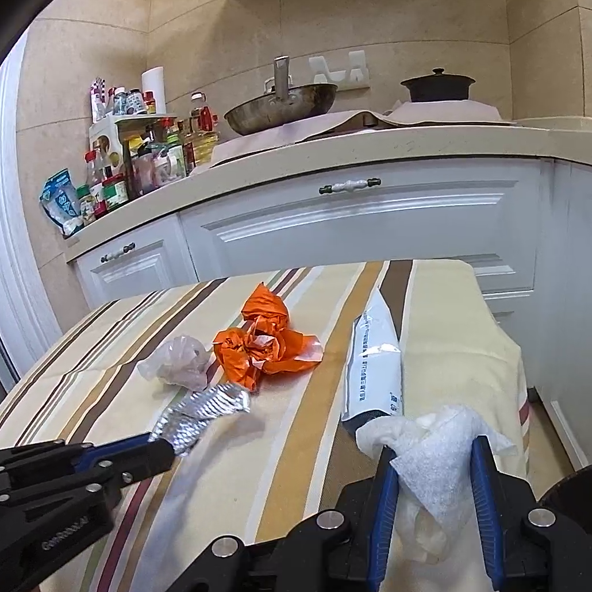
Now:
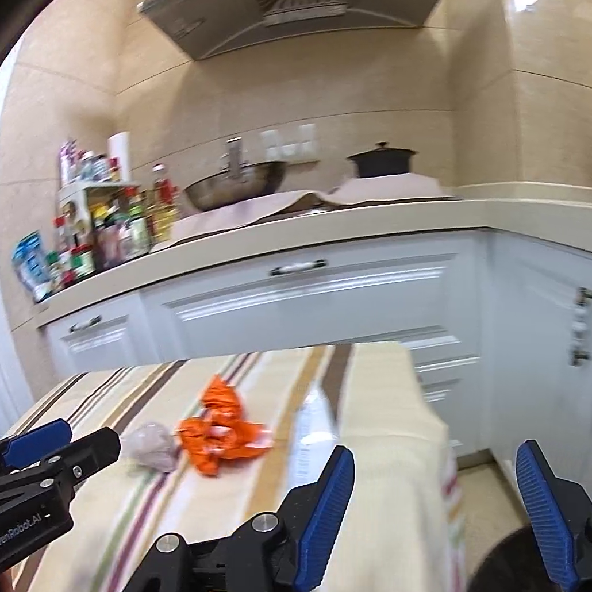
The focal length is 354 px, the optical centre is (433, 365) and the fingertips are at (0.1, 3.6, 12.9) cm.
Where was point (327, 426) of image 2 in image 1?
[390, 338]
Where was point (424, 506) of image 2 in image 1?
[501, 431]
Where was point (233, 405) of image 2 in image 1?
[278, 315]
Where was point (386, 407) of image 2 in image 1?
[455, 323]
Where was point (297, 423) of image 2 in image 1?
[354, 333]
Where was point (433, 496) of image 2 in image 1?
[511, 421]
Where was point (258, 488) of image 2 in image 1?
[305, 409]
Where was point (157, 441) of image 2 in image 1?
[189, 356]
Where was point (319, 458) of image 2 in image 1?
[383, 370]
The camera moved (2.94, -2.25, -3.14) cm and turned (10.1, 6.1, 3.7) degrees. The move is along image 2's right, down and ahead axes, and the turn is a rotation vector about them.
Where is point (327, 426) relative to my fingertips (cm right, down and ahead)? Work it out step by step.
Match in image 1: (390, 338)
Lens distortion: too large to triangulate
Estimated depth ≈ 26.7 cm
Right of the camera ≈ -8.4 cm
Down from the camera ≈ 4.8 cm
Offset = (right, down, depth) − fingertips = (-8.4, 4.8, 26.7) − (0.1, 3.6, 12.9) = (-8.5, 1.2, 13.8) cm
If I closed now, would that point be between the fingertips? no
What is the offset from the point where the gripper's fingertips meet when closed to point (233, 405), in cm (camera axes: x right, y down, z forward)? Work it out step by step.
Match in image 1: (278, 315)
Lens distortion: too large to triangulate
Estimated depth ≈ 29.6 cm
Right of the camera ≈ -19.1 cm
Down from the camera ≈ 3.8 cm
Offset = (right, down, depth) − fingertips = (-19.1, 3.8, 29.6) − (0.1, 3.6, 12.9) = (-19.2, 0.2, 16.7) cm
If I closed now, would that point be between the fingertips? no
